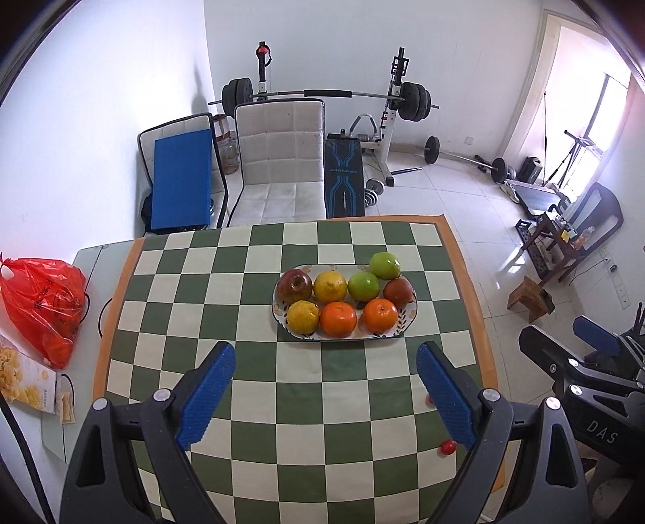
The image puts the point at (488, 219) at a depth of 1744 mm.
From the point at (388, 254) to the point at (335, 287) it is 125 mm.
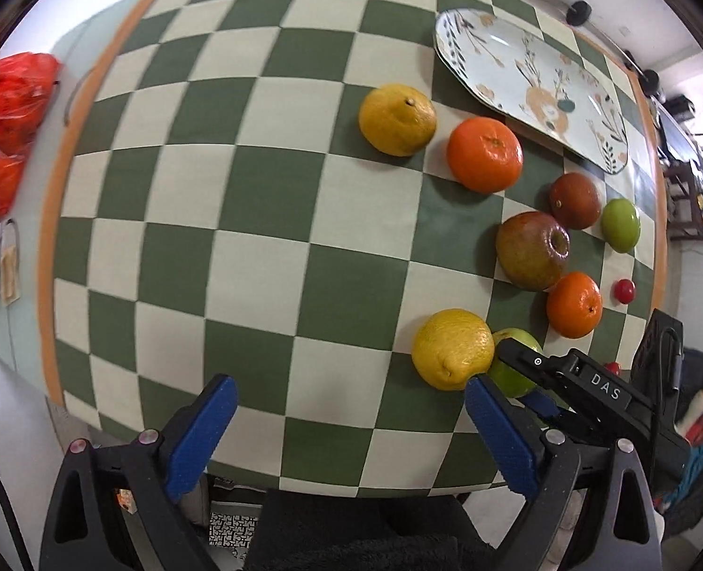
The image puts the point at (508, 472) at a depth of 72 mm.
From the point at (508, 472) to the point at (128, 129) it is 383 mm.
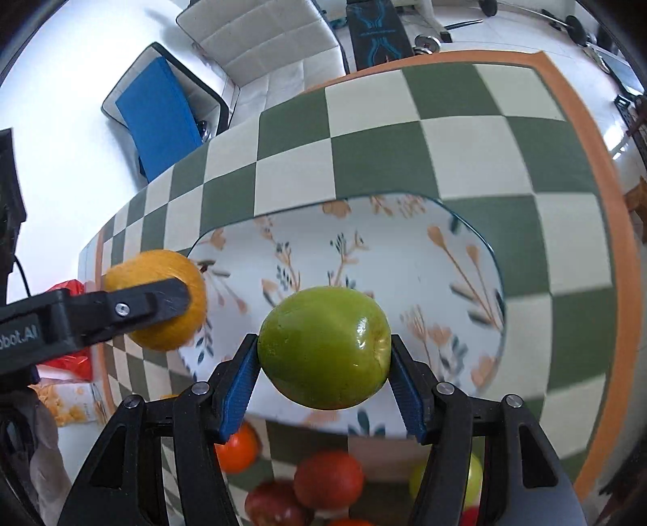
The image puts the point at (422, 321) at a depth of 151 mm.
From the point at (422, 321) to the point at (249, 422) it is 188 mm.
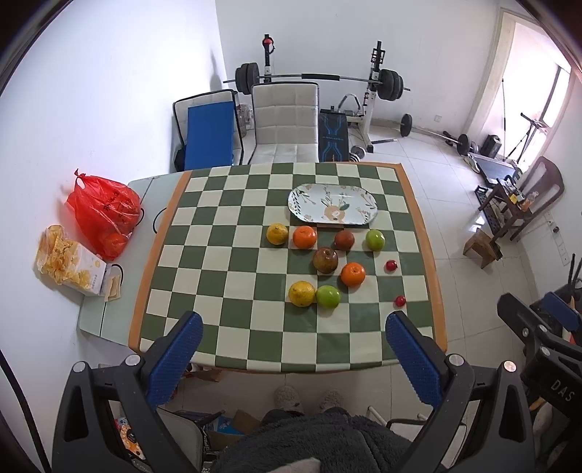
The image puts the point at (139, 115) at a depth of 772 mm.
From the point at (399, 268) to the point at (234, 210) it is 522 mm.
